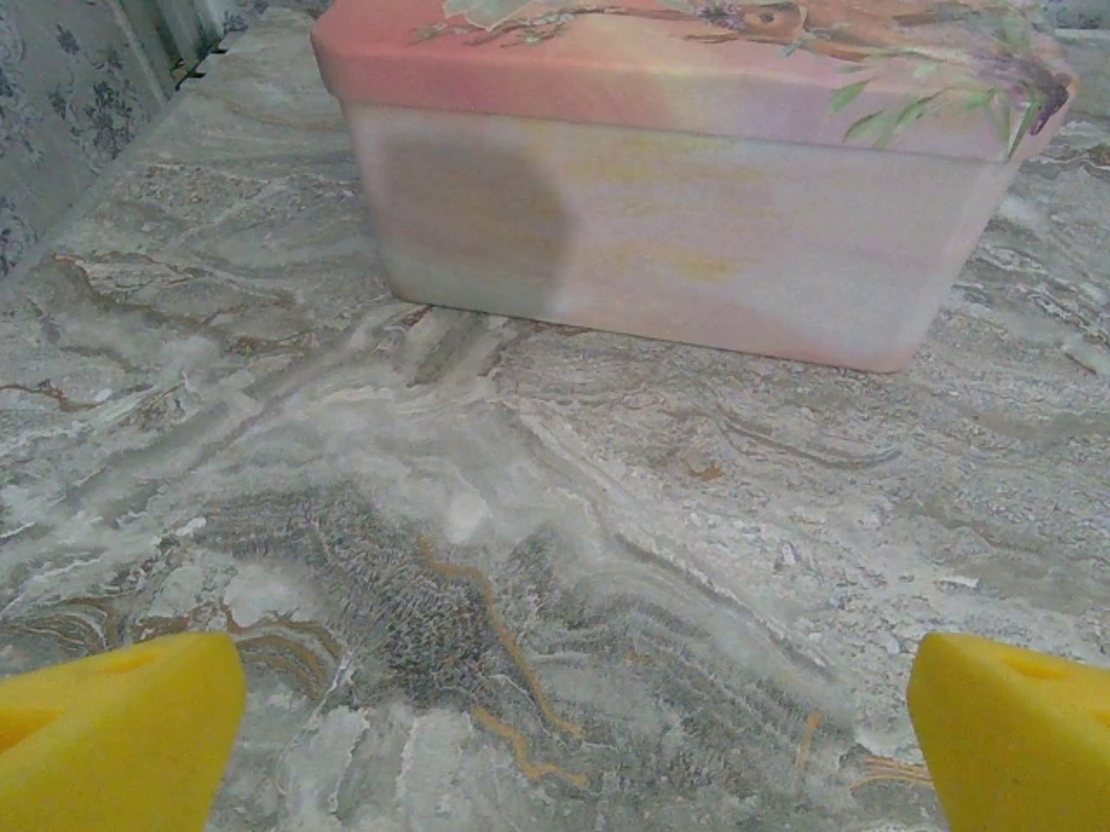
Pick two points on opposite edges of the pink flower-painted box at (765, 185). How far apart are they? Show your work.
Physical span ≈ 16.4 cm
Endpoints: (365, 185), (1008, 185)
Apparent span = 1008 - 365 = 643 px
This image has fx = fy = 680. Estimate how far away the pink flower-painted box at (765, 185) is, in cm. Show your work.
Distance from the camera = focal length × physical span / apparent span = 680 × 16.4 / 643 = 17.3 cm
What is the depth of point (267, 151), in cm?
29.4
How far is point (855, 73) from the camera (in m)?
0.145
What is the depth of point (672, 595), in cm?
16.6
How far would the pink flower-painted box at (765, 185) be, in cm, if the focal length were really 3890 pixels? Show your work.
Distance from the camera = focal length × physical span / apparent span = 3890 × 16.4 / 643 = 99.2 cm
